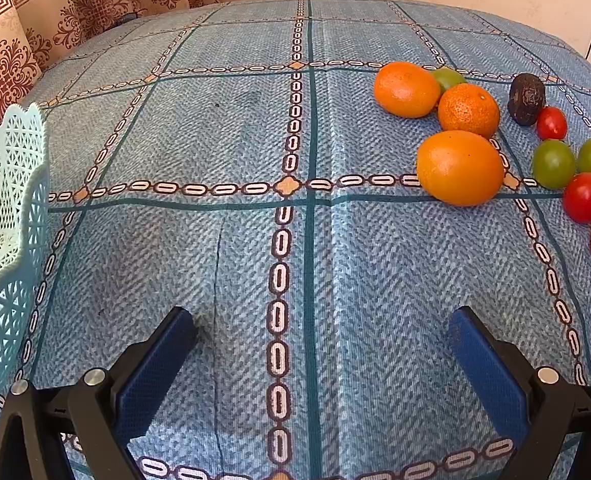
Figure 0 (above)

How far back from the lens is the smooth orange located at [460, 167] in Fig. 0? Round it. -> 12 cm
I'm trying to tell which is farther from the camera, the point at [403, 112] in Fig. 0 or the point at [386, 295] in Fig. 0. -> The point at [403, 112] in Fig. 0
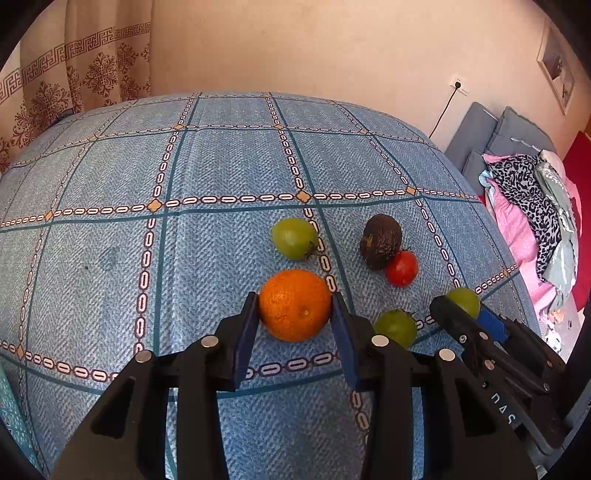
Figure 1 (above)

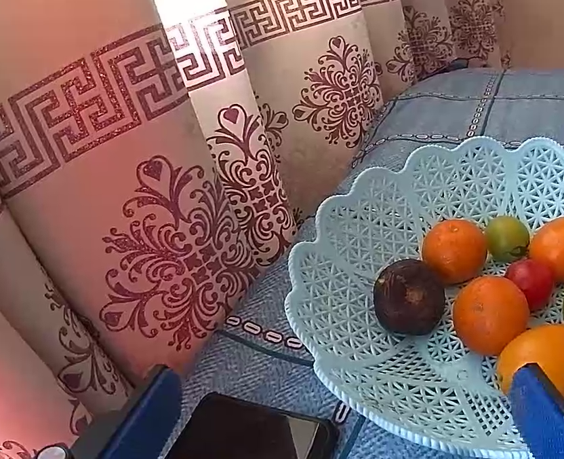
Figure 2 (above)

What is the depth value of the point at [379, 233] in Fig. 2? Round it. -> 25 cm
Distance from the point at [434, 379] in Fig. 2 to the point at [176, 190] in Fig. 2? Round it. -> 18 cm
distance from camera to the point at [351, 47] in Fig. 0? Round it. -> 23 cm
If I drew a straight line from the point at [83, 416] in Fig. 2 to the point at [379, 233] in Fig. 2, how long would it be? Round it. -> 20 cm
